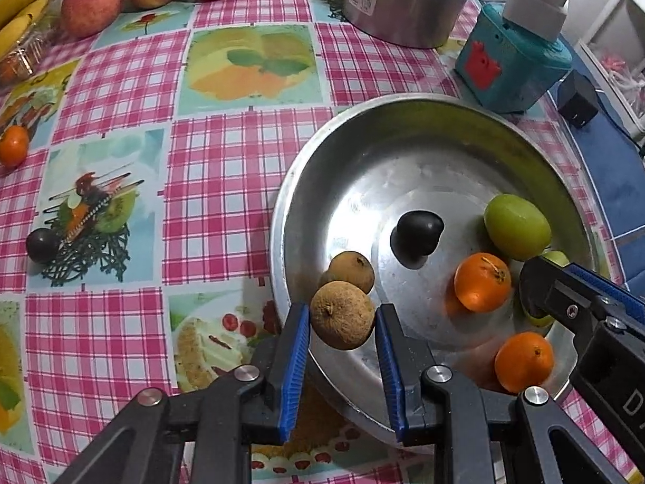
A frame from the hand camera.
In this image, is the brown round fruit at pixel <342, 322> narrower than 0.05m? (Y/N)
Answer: Y.
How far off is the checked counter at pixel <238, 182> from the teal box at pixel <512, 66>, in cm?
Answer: 23.2
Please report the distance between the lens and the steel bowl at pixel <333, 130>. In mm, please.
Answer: 188
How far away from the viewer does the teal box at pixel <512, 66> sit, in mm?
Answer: 215
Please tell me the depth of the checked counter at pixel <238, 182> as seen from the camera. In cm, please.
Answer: 20.3
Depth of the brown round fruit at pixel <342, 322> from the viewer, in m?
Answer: 0.113
